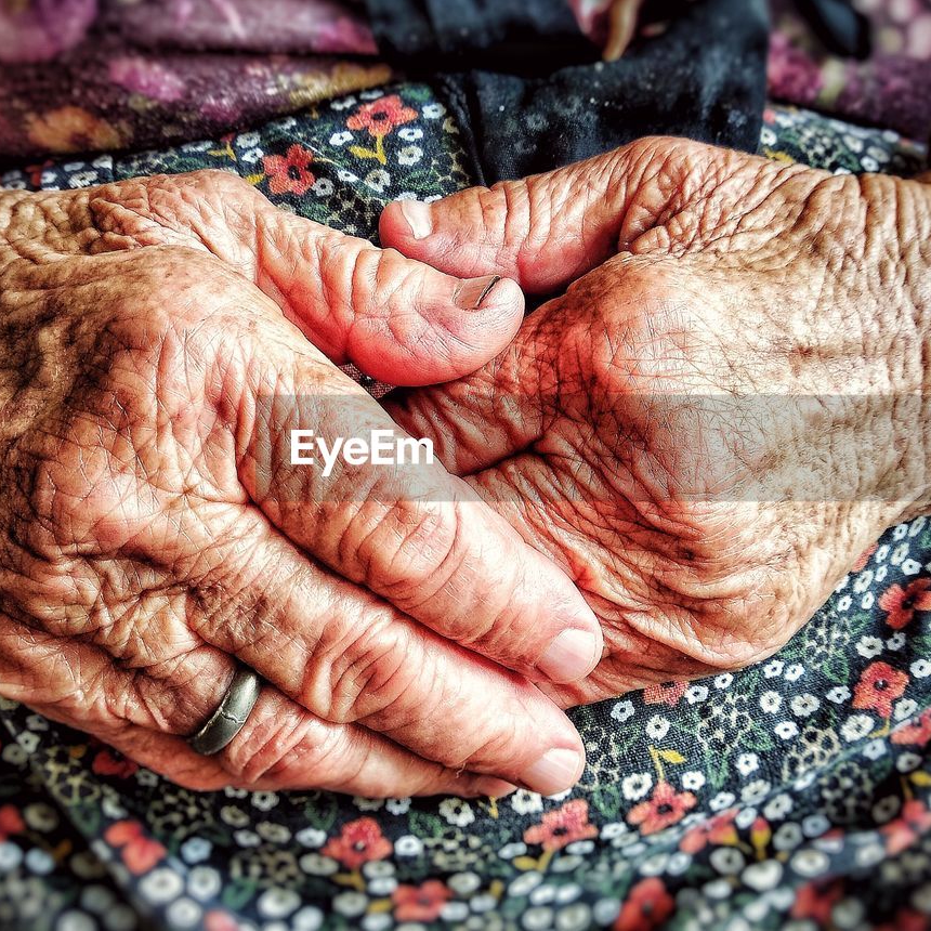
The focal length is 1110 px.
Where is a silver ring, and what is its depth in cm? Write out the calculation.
Position in the image: (226, 716)
Opposite edges: (200, 756), (256, 673)
Size in pixels = √((256 − 200)² + (756 − 673)²) = 100 px
Real size ≈ 2.0 cm
Depth = focal length × real size / size in pixels = 1110 × 2.0 / 100 = 22.2 cm
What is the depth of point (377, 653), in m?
0.222
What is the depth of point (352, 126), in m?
0.275
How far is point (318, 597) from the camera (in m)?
0.223
